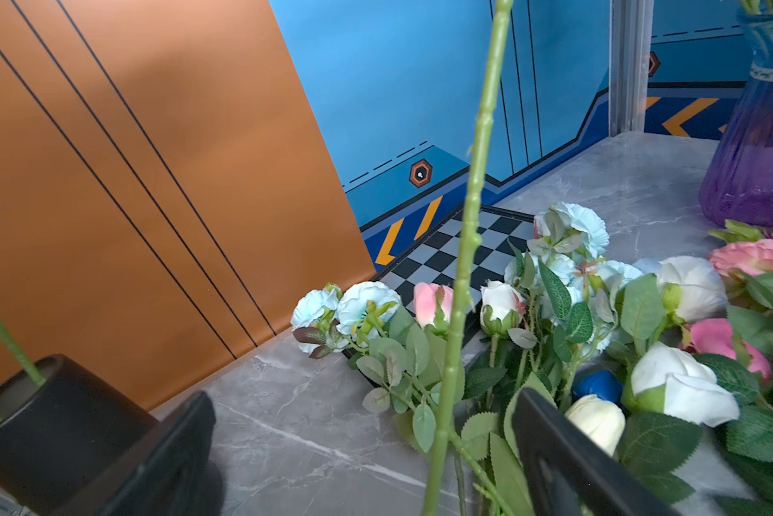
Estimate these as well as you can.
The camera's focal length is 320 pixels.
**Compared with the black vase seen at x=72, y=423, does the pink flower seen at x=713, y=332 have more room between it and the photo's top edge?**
no

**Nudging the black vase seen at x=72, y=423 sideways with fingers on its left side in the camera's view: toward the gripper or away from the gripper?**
toward the gripper

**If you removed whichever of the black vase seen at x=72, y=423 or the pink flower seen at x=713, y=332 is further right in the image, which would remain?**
the black vase

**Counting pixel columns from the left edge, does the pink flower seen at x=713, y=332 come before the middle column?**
no

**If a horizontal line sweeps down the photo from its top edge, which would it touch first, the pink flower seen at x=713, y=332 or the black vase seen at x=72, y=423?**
the pink flower

